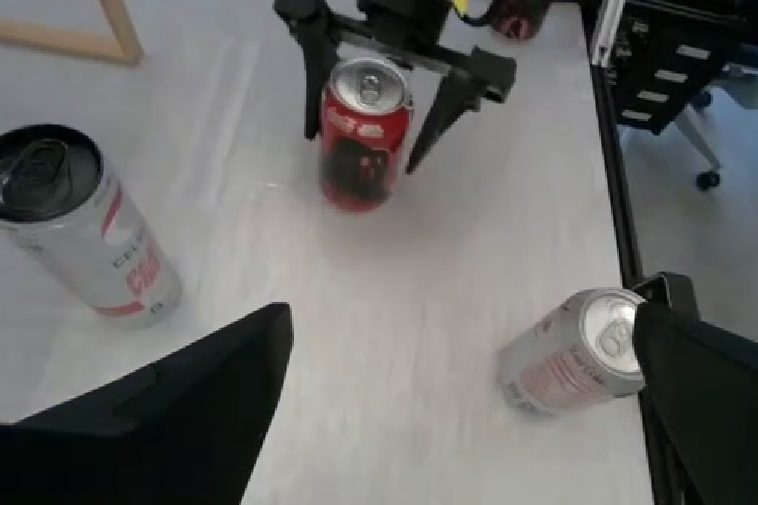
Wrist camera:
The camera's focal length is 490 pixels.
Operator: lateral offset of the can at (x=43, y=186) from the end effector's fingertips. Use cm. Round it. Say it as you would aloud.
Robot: eighteen centimetres to the left
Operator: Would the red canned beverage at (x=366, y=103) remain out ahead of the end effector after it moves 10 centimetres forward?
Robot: yes
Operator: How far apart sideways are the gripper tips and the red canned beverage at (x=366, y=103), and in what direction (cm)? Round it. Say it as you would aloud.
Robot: four centimetres to the left
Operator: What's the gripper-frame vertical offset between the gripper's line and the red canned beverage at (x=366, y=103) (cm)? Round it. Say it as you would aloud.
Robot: three centimetres up
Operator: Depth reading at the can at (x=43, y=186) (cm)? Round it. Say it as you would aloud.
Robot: twenty-two centimetres
